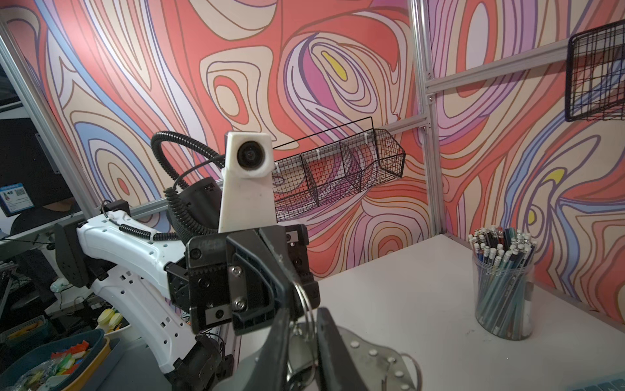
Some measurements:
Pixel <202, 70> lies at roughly 590 mm from the camera.
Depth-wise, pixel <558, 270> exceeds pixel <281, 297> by 376 mm.
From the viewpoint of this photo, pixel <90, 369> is 550 mm away.
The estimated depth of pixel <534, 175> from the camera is 482 mm.
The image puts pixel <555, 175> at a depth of 447 mm.
